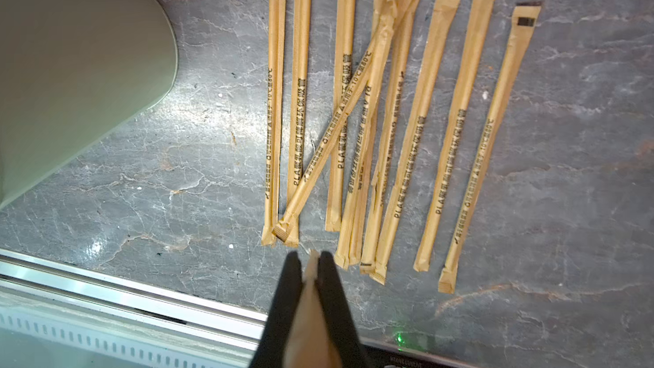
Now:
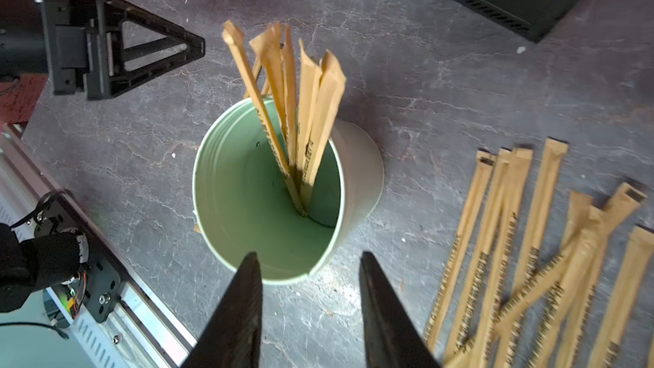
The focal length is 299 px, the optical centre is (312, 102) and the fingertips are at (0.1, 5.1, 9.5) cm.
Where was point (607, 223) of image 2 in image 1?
[401, 0]
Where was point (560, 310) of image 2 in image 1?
[370, 107]
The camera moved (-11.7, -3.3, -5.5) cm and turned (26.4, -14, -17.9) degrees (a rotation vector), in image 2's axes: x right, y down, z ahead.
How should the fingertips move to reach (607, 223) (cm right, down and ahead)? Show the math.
Match in image 1: (401, 0)
Lens distortion: small
Corrected for the turn = (401, 0) rotated by (-26.4, 14, 17.9) degrees = (493, 184)
Shift in x = 493 - 607 = -114 px
Pixels from centre = 493 - 312 = 181 px
Depth = (focal length * move right - pixels from centre * move ahead) / shift = (299 * (-11.7) - 181 * (-5.5)) / (-114) = (-3498.3 - (-995.5)) / (-114) = -2502.8 / (-114) = 22.0 cm
Right of the camera ~ 21.8 cm
Down from the camera ~ 8.3 cm
Offset = (right, down, depth) - fingertips = (21.8, 8.3, 22.0) - (0.1, 5.1, 9.5) = (21.7, 3.2, 12.5) cm
Is that point where the fingertips would close? no
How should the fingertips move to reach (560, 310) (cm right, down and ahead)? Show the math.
Match in image 1: (370, 107)
Lens distortion: small
Corrected for the turn = (370, 107) rotated by (-26.4, 14, 17.9) degrees = (436, 299)
Shift in x = 436 - 560 = -124 px
Pixels from centre = 436 - 312 = 124 px
Depth = (focal length * move right - pixels from centre * move ahead) / shift = (299 * (-11.7) - 124 * (-5.5)) / (-124) = (-3498.3 - (-682)) / (-124) = -2816.3 / (-124) = 22.7 cm
Right of the camera ~ 18.9 cm
Down from the camera ~ 14.8 cm
Offset = (right, down, depth) - fingertips = (18.9, 14.8, 22.7) - (0.1, 5.1, 9.5) = (18.8, 9.7, 13.2) cm
Is that point where the fingertips would close? no
